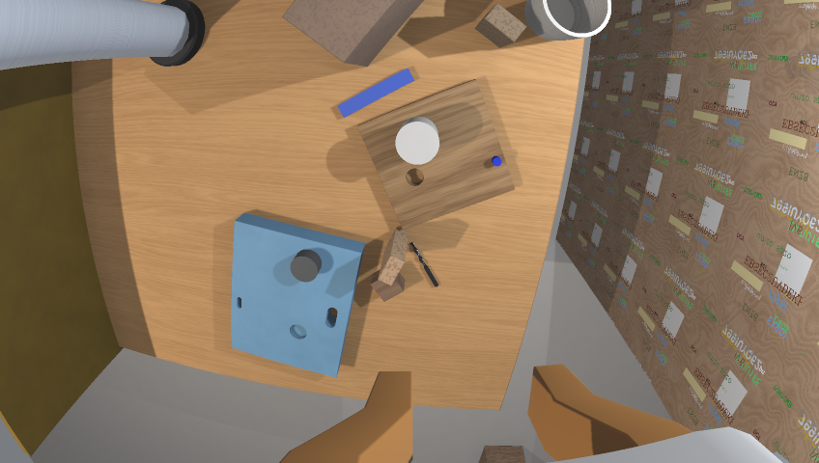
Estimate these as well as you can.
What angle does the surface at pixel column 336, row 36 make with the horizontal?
About 0 deg.

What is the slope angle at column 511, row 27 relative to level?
About 0 deg.

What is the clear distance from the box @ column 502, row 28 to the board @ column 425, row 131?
About 2 in.

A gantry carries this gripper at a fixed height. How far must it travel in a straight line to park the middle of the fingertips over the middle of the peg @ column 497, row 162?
About 3 in.

